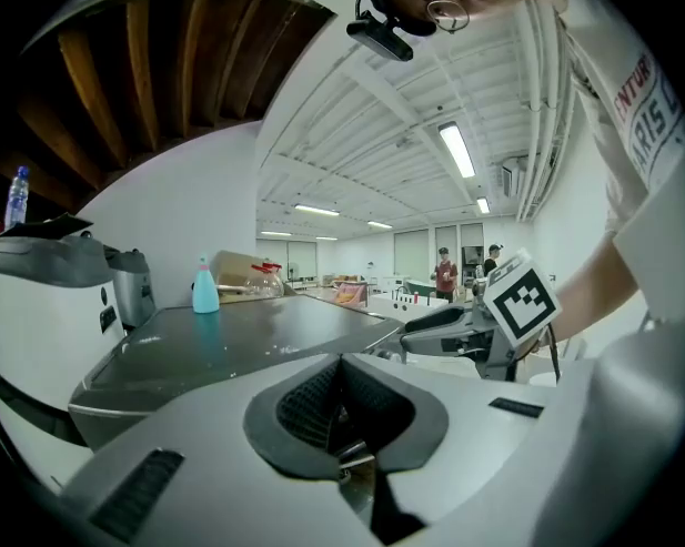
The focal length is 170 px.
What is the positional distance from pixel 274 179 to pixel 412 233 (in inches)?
150.81

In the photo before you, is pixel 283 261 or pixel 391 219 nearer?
pixel 391 219

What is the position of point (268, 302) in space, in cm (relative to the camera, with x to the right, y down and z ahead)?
(-28.8, 11.3, 61.4)

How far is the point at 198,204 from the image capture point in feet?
3.633

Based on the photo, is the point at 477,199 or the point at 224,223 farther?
the point at 477,199

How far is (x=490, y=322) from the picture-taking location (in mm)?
137

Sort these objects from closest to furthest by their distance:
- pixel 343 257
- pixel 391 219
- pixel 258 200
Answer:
pixel 258 200, pixel 391 219, pixel 343 257

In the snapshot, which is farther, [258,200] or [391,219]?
[391,219]

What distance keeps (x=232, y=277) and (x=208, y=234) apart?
1.609 ft

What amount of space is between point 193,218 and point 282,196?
2.814 m

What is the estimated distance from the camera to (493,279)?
0.527ft

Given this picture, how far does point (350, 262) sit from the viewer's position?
535.7 cm

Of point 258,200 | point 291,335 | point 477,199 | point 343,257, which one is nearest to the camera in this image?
point 291,335

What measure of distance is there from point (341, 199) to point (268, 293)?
356.3cm

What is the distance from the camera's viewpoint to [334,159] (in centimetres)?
231.5

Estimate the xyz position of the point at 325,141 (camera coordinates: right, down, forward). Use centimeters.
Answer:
(-21.1, -173.7, 185.8)

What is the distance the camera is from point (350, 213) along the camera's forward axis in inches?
176.75

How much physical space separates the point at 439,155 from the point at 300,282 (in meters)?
5.143

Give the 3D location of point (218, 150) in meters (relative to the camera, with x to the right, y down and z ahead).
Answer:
(-1.143, -1.142, 1.115)

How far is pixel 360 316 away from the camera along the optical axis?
1.447 feet

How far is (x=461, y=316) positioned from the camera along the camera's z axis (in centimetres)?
18.3

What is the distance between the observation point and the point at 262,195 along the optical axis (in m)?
3.440

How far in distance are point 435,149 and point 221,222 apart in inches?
98.59
